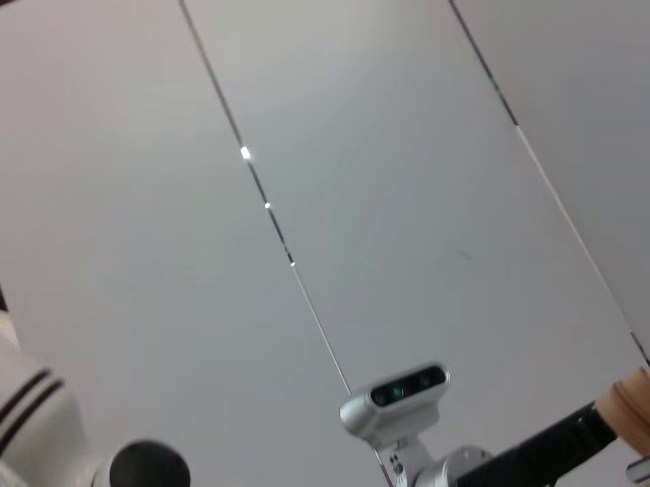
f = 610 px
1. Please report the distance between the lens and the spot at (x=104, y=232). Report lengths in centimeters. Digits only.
87.7
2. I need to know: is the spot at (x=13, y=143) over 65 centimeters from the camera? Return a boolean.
true
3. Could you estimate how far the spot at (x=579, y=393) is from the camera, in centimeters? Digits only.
83.5
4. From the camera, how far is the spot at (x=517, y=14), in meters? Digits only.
0.906
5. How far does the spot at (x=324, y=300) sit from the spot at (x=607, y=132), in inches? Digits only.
17.8
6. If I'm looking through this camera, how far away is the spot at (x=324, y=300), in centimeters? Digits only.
86.0
